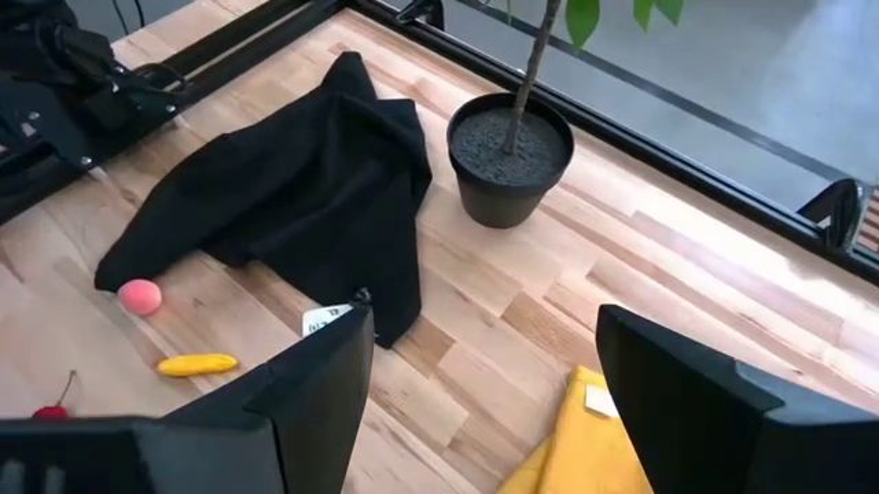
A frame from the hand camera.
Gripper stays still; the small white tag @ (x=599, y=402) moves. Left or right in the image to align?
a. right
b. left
b
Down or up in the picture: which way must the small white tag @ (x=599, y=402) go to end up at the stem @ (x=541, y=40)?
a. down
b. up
b
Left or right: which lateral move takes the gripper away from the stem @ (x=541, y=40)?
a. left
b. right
a
